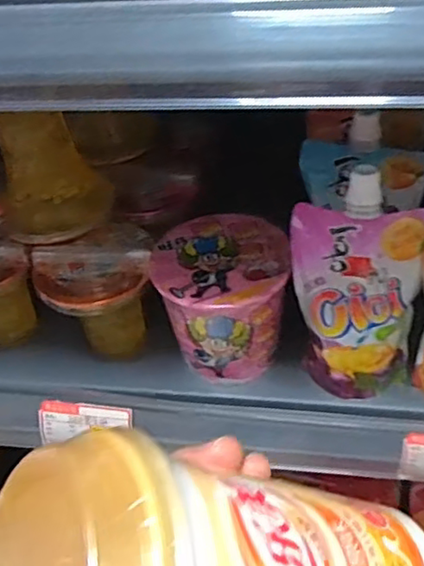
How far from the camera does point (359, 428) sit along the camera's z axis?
444 millimetres

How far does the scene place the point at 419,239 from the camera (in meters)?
0.38

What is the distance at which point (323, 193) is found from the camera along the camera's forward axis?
449 millimetres

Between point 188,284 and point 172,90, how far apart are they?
0.16 meters

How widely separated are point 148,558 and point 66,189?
379mm

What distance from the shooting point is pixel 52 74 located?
0.29 m

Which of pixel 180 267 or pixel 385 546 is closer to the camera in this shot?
pixel 385 546

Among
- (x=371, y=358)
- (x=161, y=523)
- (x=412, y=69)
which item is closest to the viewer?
(x=161, y=523)

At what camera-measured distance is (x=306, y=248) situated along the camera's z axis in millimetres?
395

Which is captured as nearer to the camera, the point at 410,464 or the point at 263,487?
the point at 263,487

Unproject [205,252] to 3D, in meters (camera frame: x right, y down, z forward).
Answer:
(-0.004, -0.021, 0.445)

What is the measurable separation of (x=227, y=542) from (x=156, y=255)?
300 mm

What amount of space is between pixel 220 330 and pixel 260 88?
0.18 metres

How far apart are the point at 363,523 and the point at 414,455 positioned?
252 mm

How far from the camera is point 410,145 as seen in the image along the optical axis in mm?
415

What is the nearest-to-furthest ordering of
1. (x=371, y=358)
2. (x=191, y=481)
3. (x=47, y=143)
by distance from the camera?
(x=191, y=481), (x=371, y=358), (x=47, y=143)

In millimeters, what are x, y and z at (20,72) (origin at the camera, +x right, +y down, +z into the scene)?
(-85, -93, 288)

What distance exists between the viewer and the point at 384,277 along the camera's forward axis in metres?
0.39

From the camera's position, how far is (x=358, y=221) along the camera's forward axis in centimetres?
36.9

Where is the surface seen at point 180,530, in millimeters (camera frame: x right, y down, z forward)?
(-7, 57, 148)

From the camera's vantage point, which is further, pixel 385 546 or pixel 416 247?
pixel 416 247

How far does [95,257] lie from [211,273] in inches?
3.91

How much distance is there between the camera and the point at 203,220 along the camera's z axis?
0.47m
